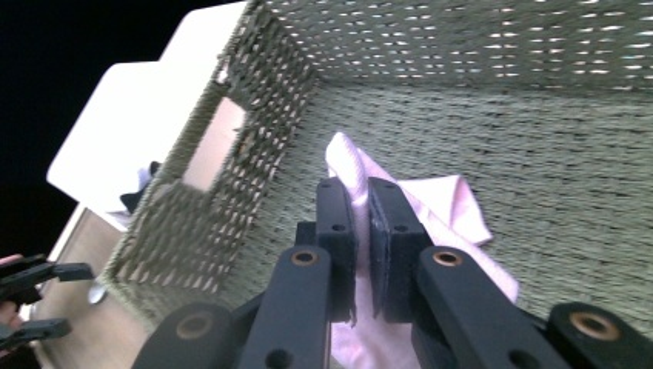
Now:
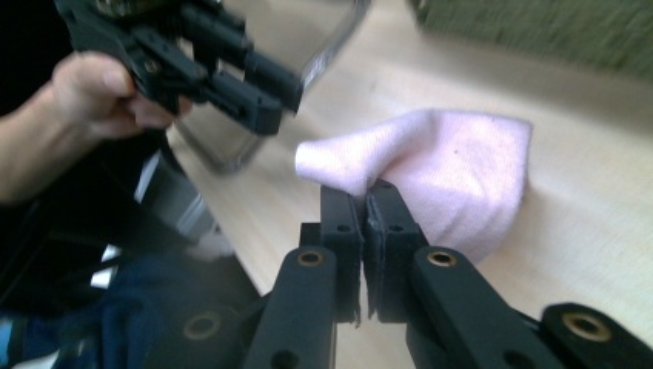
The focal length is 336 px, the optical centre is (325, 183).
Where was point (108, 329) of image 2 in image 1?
out of view
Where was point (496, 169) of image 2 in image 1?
out of view
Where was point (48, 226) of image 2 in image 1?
out of view
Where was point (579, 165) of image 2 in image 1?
out of view
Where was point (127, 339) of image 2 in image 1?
out of view
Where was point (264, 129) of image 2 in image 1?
moved
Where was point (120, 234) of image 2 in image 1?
out of view
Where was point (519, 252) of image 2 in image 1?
out of view
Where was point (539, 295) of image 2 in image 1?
out of view
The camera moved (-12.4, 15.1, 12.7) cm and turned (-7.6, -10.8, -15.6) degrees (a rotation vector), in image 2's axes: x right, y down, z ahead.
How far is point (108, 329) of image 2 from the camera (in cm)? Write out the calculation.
Match in image 1: out of view, so can't triangulate
Depth by eye ≈ 28.0 cm
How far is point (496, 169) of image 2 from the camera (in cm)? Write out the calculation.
Match in image 1: out of view, so can't triangulate
Depth by eye ≈ 10.5 cm
